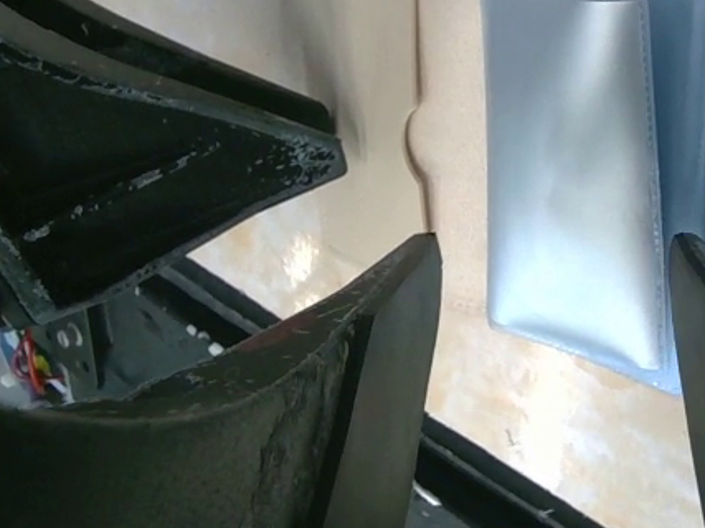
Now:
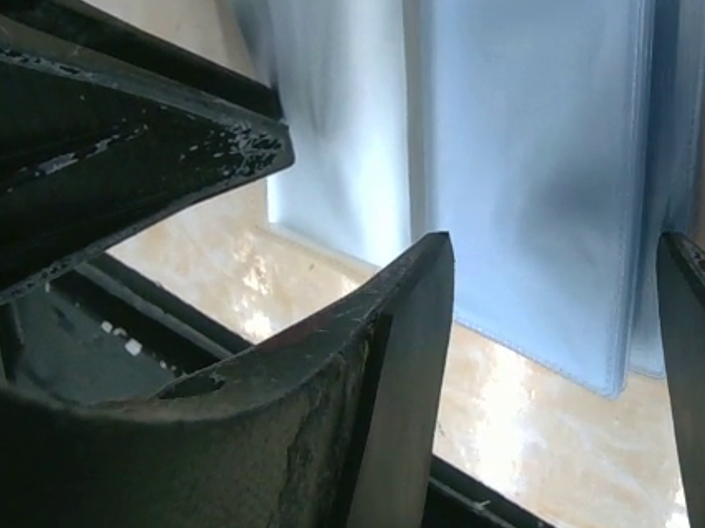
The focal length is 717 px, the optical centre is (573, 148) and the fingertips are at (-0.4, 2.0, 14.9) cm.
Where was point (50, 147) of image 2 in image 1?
[140, 165]
